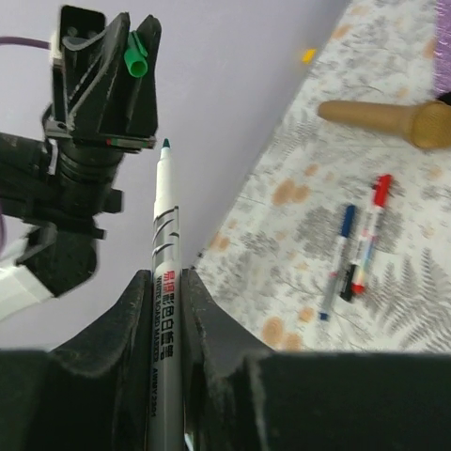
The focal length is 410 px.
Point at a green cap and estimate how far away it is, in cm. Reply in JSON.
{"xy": [136, 54], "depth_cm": 23.4}
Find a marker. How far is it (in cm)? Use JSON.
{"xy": [349, 215], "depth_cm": 48.0}
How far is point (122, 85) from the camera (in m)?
0.26
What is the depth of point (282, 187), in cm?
63.2
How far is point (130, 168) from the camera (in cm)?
76.1
